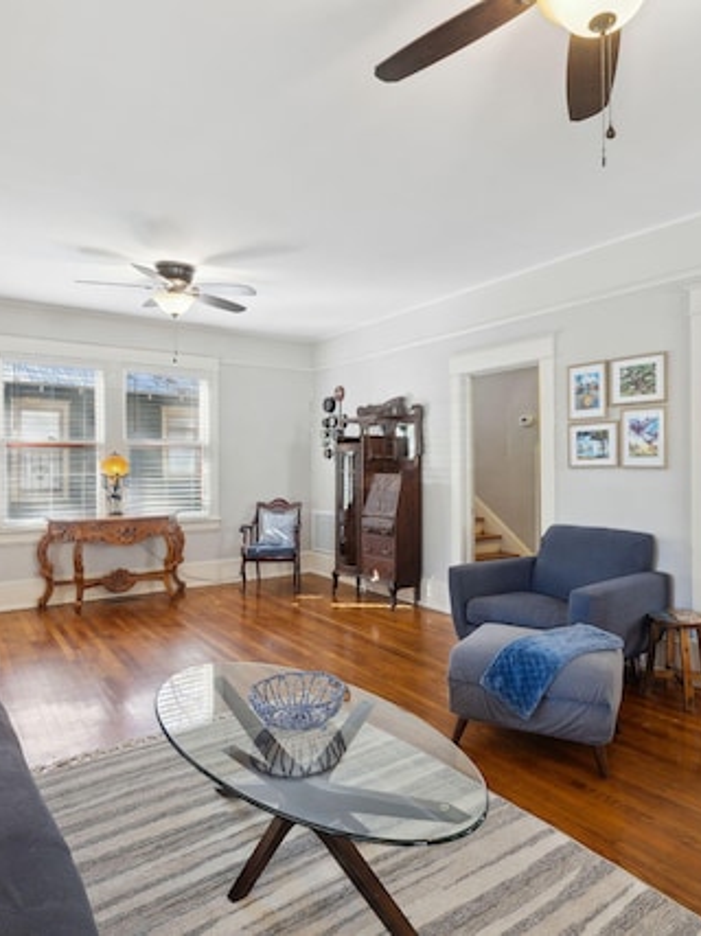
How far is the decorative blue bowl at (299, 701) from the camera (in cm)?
193.8
